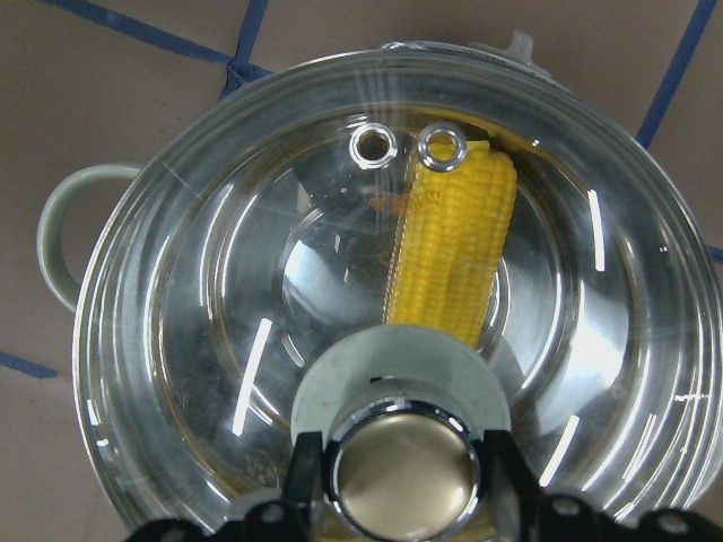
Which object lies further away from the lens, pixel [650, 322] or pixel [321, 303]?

pixel [321, 303]

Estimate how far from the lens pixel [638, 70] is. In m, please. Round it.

0.30 metres

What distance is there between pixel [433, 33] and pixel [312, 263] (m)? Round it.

0.15 metres

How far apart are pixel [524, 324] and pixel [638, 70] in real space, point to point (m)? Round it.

0.16 metres

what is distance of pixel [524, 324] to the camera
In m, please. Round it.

0.28 metres

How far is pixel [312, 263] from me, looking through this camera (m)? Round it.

0.30 metres

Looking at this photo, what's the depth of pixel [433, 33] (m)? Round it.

0.30 metres

